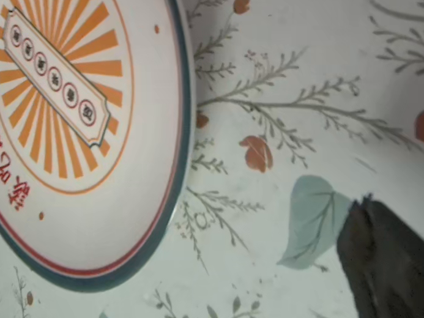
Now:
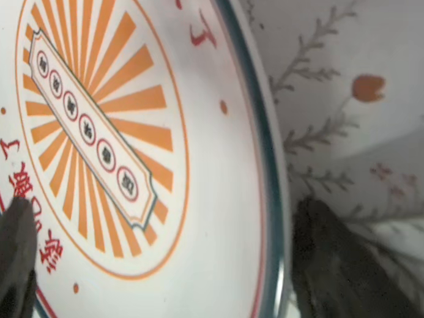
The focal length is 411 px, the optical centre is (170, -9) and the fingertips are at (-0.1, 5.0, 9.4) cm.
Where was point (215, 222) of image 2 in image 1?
[151, 117]
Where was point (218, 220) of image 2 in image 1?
[153, 114]
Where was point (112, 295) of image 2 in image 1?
[71, 209]
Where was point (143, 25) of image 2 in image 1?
out of view
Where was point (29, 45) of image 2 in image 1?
[3, 23]
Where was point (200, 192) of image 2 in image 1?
[141, 99]
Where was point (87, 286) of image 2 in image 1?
[51, 210]
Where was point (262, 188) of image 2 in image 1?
[180, 83]
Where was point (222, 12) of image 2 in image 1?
out of view
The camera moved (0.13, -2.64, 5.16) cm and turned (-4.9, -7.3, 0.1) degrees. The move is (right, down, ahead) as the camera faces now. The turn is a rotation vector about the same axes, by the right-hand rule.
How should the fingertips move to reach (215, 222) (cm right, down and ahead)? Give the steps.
In image 1: (151, 117)
Lens distortion: small
Corrected for the turn = (151, 117) rotated by (4.9, 7.3, -0.1) degrees = (204, 80)
Shift in y = 80 - 222 = -142 px
Pixels from centre = 80 - (-9) = 89 px
Depth = (focal length * move down - pixels from centre * move ahead) / shift = (411 * (-2.64) - 89 * 5.16) / (-142) = (-1085.04 - 459.24) / (-142) = -1544.28 / (-142) = 10.9 cm
Right of the camera ≈ 1.2 cm
Down from the camera ≈ 5.8 cm
Offset = (right, down, depth) - fingertips = (1.2, 5.8, 10.9) - (-0.1, 5.0, 9.4) = (1.3, 0.8, 1.5) cm
Between the fingers? maybe
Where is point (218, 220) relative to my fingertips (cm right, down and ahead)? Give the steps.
In image 1: (153, 114)
Lens distortion: small
Corrected for the turn = (153, 114) rotated by (4.9, 7.3, -0.1) degrees = (205, 77)
Shift in y = 77 - 220 = -143 px
Pixels from centre = 77 - (-9) = 86 px
Depth = (focal length * move down - pixels from centre * move ahead) / shift = (411 * (-2.64) - 86 * 5.16) / (-143) = (-1085.04 - 443.76) / (-143) = -1528.8 / (-143) = 10.7 cm
Right of the camera ≈ 1.3 cm
Down from the camera ≈ 5.6 cm
Offset = (right, down, depth) - fingertips = (1.3, 5.6, 10.7) - (-0.1, 5.0, 9.4) = (1.4, 0.6, 1.3) cm
Between the fingers? maybe
